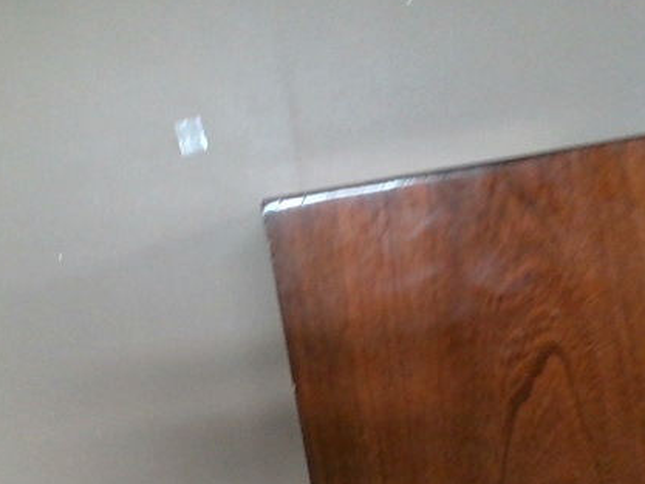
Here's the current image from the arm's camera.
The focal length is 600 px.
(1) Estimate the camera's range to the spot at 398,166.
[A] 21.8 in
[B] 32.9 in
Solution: [A]
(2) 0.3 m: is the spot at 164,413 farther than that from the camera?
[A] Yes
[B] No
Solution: [A]
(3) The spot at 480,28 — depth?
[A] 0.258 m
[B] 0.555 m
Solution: [B]
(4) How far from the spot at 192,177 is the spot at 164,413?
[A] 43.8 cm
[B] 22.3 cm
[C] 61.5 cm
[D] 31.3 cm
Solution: [B]
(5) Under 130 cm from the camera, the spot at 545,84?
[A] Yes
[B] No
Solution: [A]
